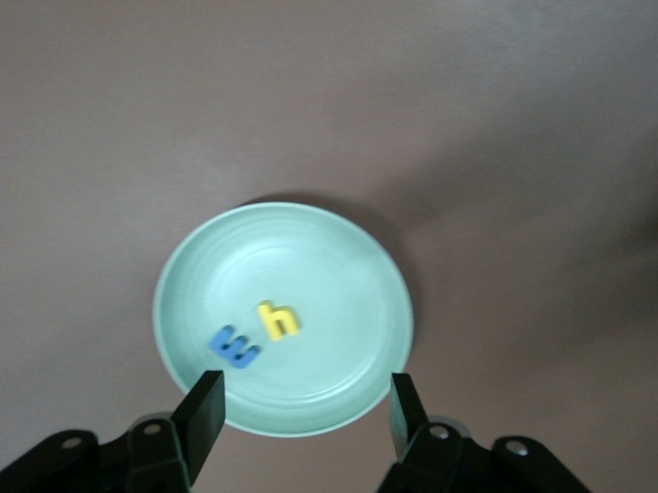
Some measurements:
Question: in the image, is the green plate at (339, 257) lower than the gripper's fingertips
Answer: No.

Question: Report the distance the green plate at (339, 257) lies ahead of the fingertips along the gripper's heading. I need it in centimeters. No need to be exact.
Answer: Roughly 15 cm ahead of the tips.

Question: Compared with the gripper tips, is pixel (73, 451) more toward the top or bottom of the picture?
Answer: Pixel (73, 451) is nearer the bottom of the picture than the gripper tips.

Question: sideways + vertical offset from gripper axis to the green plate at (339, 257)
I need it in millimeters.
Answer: Move 16 mm right and 44 mm up.

